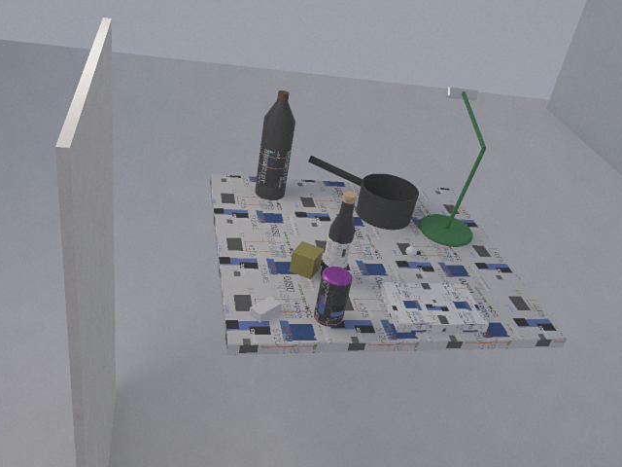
the bottle at (340, 234) depth estimate ... 1.4m.
sensor-to-book at (432, 307) distance ... 1.4m.
the can at (332, 296) z distance from camera ... 1.3m.
viewer distance to pixel (86, 174) ... 1.2m.
the block at (264, 308) camera distance ... 1.3m.
pixel (42, 422) z distance from camera ... 2.1m.
measured depth of pixel (308, 344) ... 1.3m.
pixel (267, 135) distance from lens ... 1.7m.
